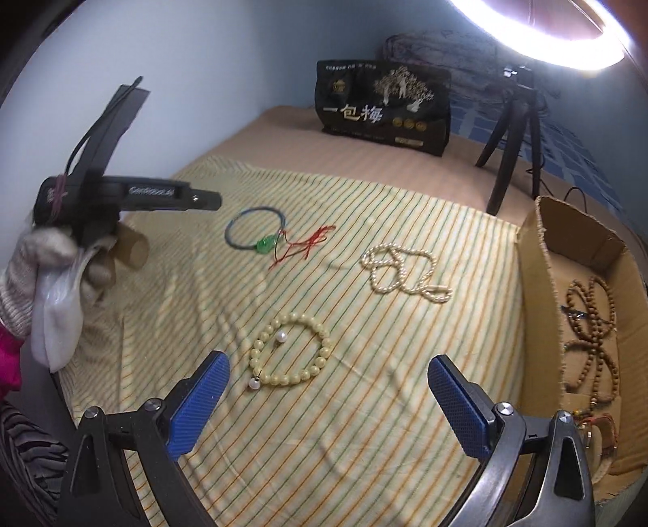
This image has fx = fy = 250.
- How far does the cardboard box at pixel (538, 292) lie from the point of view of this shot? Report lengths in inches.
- About 5.4 inches.
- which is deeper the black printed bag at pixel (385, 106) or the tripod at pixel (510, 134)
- The black printed bag.
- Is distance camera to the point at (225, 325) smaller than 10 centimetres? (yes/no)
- No.
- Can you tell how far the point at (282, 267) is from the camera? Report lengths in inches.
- About 9.1 inches.
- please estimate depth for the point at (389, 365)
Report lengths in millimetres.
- About 165 millimetres.
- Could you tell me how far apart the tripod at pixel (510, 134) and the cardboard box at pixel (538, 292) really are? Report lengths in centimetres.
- About 20.1 centimetres.
